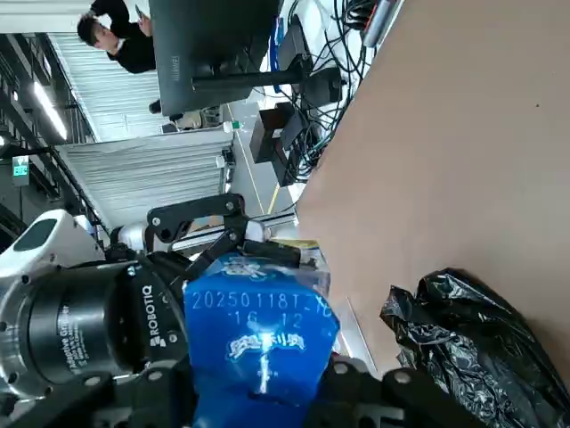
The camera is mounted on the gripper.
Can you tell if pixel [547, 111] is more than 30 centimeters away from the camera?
Yes
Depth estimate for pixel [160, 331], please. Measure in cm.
Around 18.9 centimeters
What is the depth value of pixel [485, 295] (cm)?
Around 54.1 centimeters
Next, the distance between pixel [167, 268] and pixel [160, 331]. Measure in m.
Around 0.035 meters
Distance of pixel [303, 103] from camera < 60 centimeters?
No
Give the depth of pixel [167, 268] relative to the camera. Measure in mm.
Around 203 millimeters
